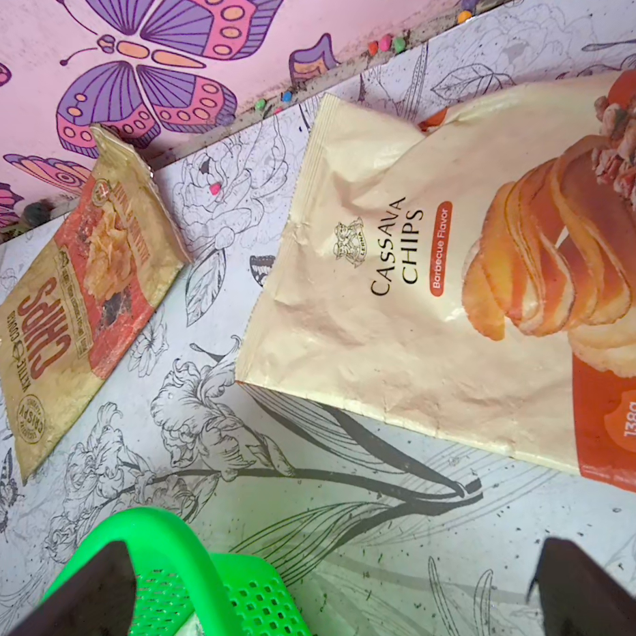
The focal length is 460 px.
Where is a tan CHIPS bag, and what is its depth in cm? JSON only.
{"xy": [78, 308], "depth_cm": 46.1}
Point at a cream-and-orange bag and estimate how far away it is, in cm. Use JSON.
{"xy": [570, 282], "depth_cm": 22.3}
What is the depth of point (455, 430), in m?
0.23
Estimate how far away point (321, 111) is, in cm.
32.0
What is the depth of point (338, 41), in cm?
36.6
